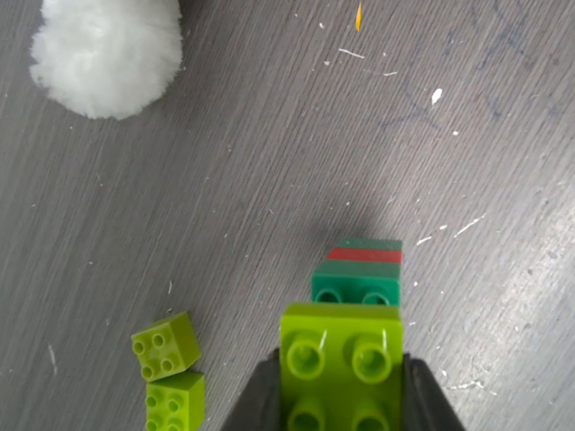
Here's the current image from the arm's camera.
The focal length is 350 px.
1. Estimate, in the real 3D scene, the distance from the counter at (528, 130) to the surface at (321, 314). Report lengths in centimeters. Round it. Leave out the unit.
16
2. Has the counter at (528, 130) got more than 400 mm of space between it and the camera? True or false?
False.
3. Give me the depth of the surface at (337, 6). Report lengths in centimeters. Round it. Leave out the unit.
19
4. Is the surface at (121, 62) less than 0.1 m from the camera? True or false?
False.
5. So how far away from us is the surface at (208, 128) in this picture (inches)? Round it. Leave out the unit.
9
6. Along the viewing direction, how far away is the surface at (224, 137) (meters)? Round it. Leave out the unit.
0.23
